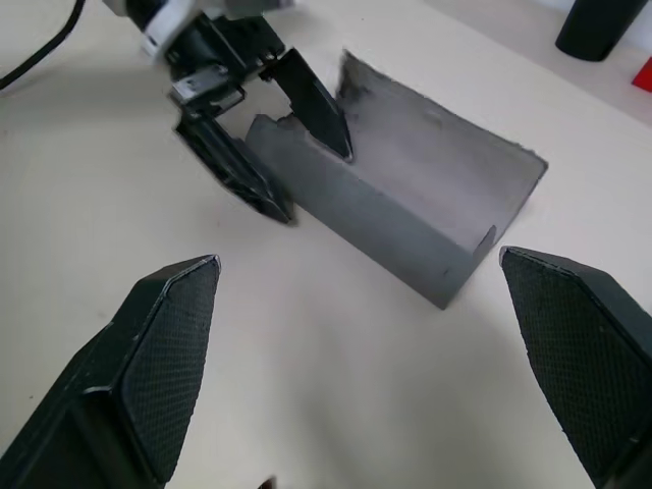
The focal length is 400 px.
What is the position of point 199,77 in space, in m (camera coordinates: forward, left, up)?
(0.207, 0.063, 0.086)

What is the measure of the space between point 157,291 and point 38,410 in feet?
0.080

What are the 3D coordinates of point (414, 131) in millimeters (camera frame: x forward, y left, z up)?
(259, -60, 73)

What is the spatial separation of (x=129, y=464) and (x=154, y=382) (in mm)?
12

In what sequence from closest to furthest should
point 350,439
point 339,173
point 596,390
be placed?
point 596,390 < point 350,439 < point 339,173

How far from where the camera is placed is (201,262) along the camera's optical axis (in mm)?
92

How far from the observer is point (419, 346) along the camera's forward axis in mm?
194

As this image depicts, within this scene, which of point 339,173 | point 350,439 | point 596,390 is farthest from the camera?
point 339,173

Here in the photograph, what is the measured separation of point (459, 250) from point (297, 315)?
85mm

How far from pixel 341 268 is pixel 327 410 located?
0.254 ft

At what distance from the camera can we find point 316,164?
8.85 inches

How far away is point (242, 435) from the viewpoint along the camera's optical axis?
159 millimetres

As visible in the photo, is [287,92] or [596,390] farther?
[287,92]

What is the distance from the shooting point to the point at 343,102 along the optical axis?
280 millimetres

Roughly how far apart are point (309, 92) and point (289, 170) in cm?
5.8

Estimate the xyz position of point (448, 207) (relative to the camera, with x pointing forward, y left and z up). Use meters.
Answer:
(0.254, -0.081, 0.023)

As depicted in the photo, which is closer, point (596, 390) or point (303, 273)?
point (596, 390)

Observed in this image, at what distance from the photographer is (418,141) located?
0.855 ft

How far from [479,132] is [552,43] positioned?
34.3 cm

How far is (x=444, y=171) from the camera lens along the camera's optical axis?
10.18 inches

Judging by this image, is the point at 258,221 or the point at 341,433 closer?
the point at 341,433

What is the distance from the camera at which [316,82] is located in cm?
25.4

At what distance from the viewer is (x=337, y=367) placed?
18.3cm
